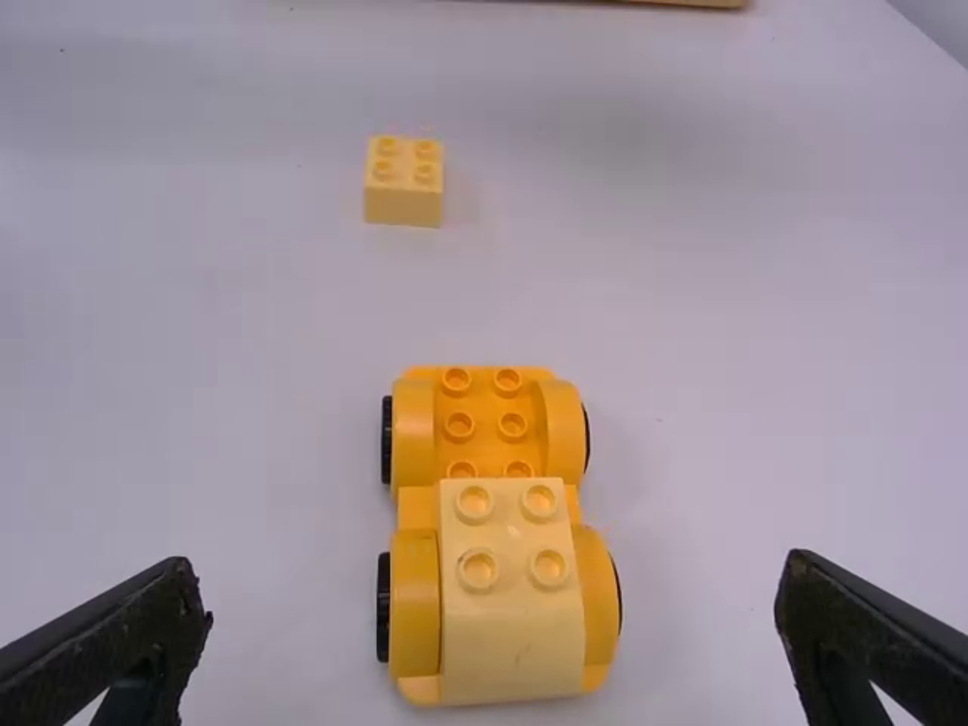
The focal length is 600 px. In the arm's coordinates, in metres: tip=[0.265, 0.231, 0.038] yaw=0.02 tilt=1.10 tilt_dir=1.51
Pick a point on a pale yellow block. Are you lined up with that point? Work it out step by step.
Pale yellow block: at (511, 607)
Spot straight below the gripper: (462, 647)
Error right in the picture ≈ 0.010 m
Error up in the picture ≈ 0.008 m
Picture right, in the arm's axes = (cos(yaw), sin(yaw)) = (cos(0.02), sin(0.02)) = (1.000, 0.020)
Picture up, in the arm's axes = (-sin(yaw), cos(yaw)) = (-0.020, 1.000)
Move = error right * picture right + error up * picture up = 0.010 * (1.000, 0.020) + 0.008 * (-0.020, 1.000) = (0.010, 0.008) m
Goal = tip + move = (0.265, 0.231) + (0.010, 0.008) = (0.275, 0.239) m
Distance to move = sqrt(0.010^2 + 0.008^2) = 0.013 m
Lined up (within 0.02 m)? 0.013 < 0.02, so yes
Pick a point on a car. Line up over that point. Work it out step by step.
Car: at (486, 425)
Spot straight below the gripper: (462, 647)
Error right in the picture ≈ 0.006 m
Error up in the picture ≈ 0.066 m
Picture right, in the arm's axes = (cos(yaw), sin(yaw)) = (cos(0.02), sin(0.02)) = (1.000, 0.020)
Picture up, in the arm's axes = (-sin(yaw), cos(yaw)) = (-0.020, 1.000)
Move = error right * picture right + error up * picture up = 0.006 * (1.000, 0.020) + 0.066 * (-0.020, 1.000) = (0.005, 0.066) m
Goal = tip + move = (0.265, 0.231) + (0.005, 0.066) = (0.270, 0.297) m
Distance to move = sqrt(0.005^2 + 0.066^2) = 0.066 m
Lined up to begin with (within 0.02 m)? 0.066 >= 0.02, so no
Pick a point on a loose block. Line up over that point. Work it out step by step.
Loose block: at (403, 183)
Spot straight below the gripper: (462, 647)
Error right in the picture ≈ -0.027 m
Error up in the picture ≈ 0.177 m
Picture right, in the arm's axes = (cos(yaw), sin(yaw)) = (cos(0.02), sin(0.02)) = (1.000, 0.020)
Picture up, in the arm's axes = (-sin(yaw), cos(yaw)) = (-0.020, 1.000)
Move = error right * picture right + error up * picture up = -0.027 * (1.000, 0.020) + 0.177 * (-0.020, 1.000) = (-0.031, 0.176) m
Goal = tip + move = (0.265, 0.231) + (-0.031, 0.176) = (0.234, 0.407) m
Distance to move = sqrt((-0.031)^2 + 0.176^2) = 0.179 m
Lined up to begin with (within 0.02 m)? 0.179 >= 0.02, so no
